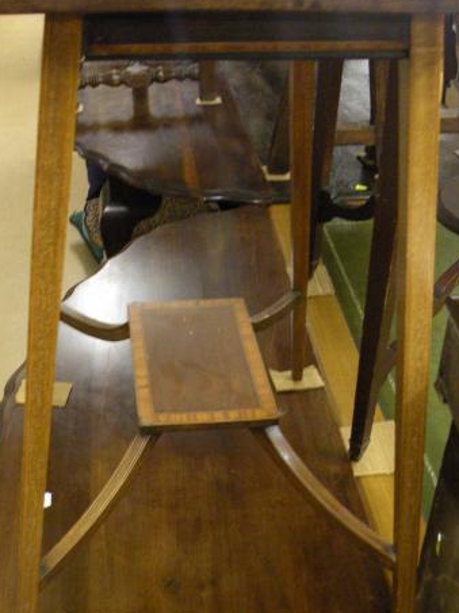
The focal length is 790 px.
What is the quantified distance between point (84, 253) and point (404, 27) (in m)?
1.79

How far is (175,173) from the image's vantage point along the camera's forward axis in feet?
6.19

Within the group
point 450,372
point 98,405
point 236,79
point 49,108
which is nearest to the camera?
point 49,108

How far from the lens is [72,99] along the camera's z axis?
67 centimetres

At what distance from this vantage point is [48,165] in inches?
27.0

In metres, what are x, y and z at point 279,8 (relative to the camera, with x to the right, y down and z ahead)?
(0.04, -0.23, 0.63)

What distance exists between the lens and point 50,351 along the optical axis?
0.75m

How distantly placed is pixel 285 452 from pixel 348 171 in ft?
4.97

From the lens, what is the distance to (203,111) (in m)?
2.21

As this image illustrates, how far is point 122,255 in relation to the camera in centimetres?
175

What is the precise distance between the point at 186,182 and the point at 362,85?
33.9 inches

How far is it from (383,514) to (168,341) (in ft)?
1.48

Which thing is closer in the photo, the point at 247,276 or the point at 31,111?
the point at 247,276

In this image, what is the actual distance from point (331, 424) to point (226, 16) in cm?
84

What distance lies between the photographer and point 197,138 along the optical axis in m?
2.05

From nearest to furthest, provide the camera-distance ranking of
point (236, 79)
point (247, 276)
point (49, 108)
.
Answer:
point (49, 108) < point (247, 276) < point (236, 79)

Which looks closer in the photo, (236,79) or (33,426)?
(33,426)

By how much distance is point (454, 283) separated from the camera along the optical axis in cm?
125

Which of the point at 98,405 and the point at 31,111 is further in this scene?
the point at 31,111

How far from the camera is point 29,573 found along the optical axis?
0.82m

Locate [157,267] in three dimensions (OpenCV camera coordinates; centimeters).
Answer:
(-16, -9, 173)

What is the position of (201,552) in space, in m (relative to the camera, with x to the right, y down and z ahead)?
(-0.04, 0.35, 1.14)

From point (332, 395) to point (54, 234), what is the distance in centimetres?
84
